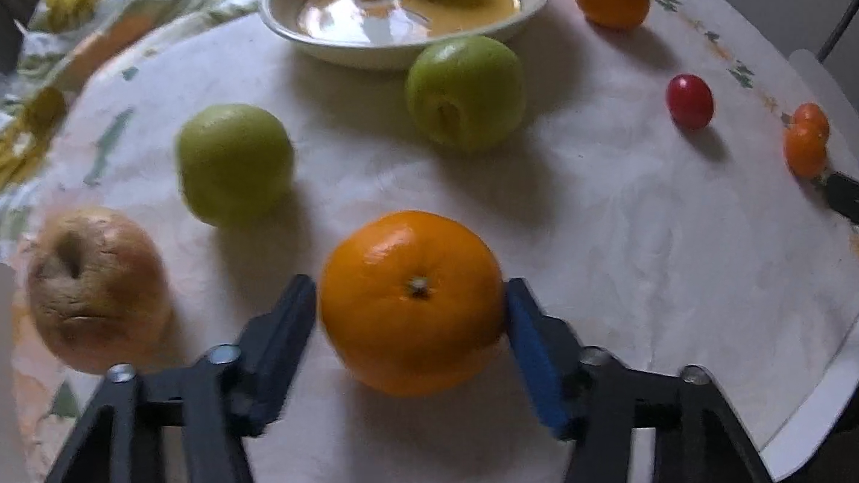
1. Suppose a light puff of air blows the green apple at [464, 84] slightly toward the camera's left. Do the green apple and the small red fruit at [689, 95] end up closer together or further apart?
Further apart.
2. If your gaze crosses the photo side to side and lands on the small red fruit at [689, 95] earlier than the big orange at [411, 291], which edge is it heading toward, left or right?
Left.
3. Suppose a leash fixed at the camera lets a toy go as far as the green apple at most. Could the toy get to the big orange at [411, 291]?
Yes.
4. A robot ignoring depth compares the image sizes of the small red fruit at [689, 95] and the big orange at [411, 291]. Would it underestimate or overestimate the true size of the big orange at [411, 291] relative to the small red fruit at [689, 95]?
Overestimate.
